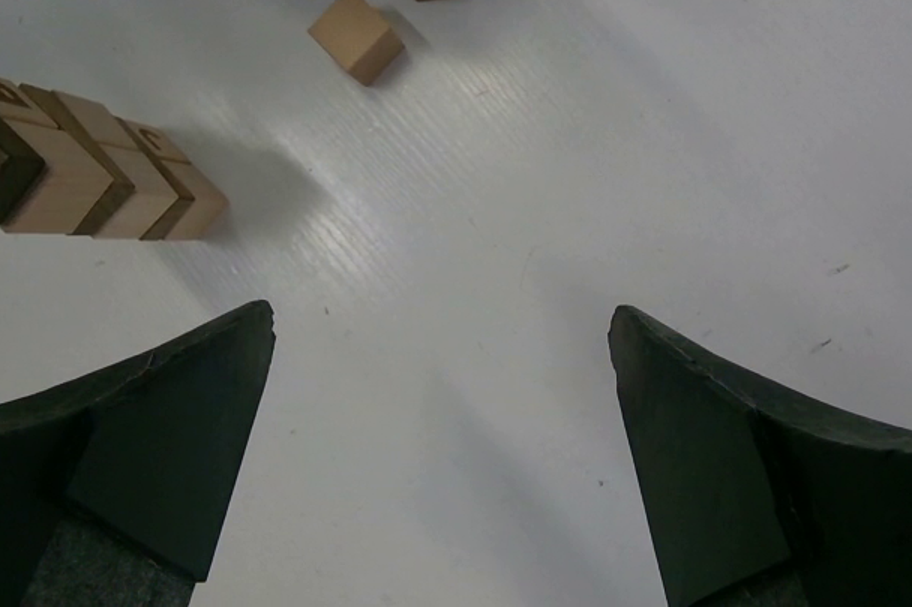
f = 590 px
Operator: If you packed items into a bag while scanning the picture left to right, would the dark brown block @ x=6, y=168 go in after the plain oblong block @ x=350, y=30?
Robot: No.
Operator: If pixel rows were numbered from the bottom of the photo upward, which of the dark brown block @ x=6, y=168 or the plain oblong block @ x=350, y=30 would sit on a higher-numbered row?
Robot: The plain oblong block.
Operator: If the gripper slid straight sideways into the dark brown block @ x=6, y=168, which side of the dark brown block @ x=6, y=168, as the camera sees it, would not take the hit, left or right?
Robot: Left.
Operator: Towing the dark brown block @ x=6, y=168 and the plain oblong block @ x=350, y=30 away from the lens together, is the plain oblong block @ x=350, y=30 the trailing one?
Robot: No.
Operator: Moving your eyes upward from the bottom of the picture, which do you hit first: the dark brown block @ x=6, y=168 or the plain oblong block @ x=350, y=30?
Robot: The dark brown block.
